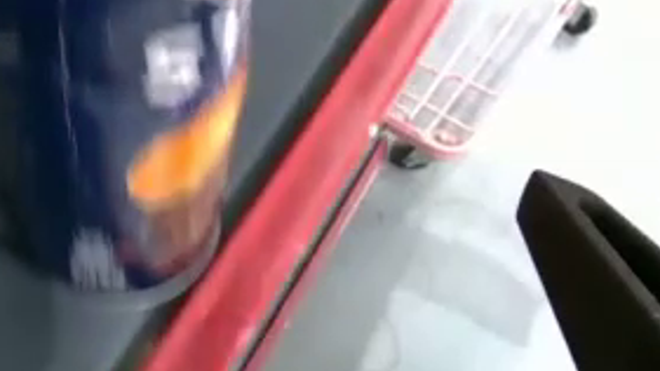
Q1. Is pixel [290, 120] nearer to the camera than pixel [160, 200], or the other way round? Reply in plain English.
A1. I'd say pixel [160, 200].

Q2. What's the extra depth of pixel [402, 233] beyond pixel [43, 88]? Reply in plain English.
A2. Around 129.0 centimetres deeper.

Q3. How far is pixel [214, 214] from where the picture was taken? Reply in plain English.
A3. Approximately 23.4 centimetres.

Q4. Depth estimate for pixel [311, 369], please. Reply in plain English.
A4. It's 126.7 centimetres away.

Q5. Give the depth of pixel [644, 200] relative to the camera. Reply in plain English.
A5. Approximately 165.9 centimetres.

